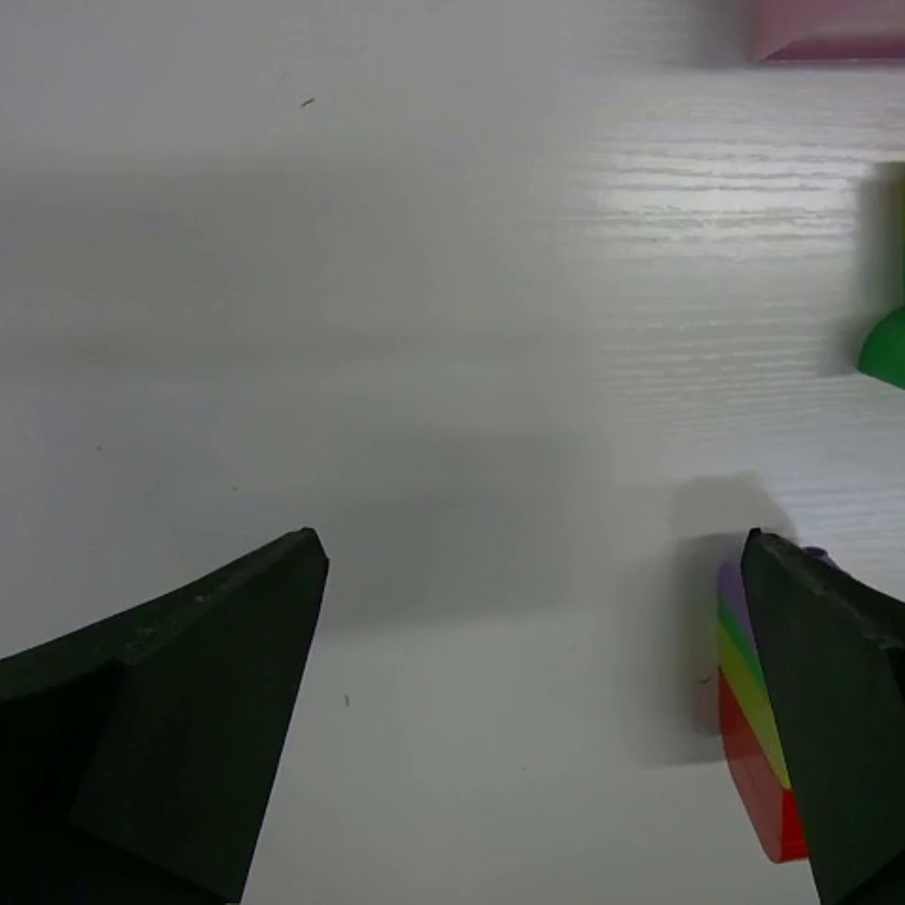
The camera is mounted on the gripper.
Gust hitting the yellow block seen at (x=741, y=683) on its outward-facing side: would it move right or left in the photo?
Options: left | right
Answer: left
To approach the yellow block seen at (x=741, y=683) from its side facing away from the gripper, should you come in from the right or left, in the camera's view?
Options: right | left
Answer: right
